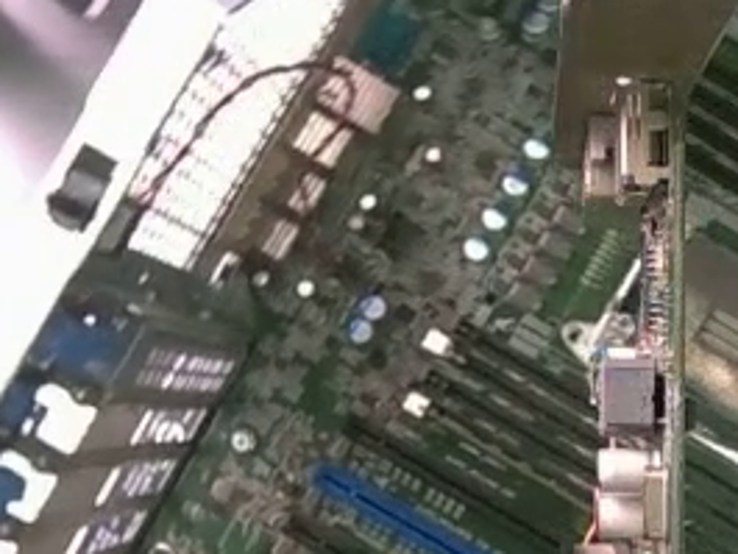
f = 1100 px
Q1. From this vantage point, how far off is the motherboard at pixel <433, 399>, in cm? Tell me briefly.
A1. About 38.9 cm.

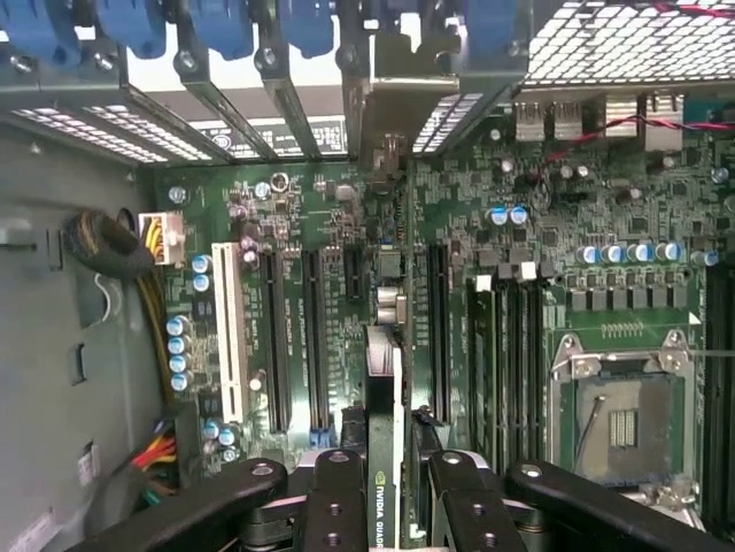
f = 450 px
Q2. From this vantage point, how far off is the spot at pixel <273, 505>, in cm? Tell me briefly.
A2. About 9.2 cm.

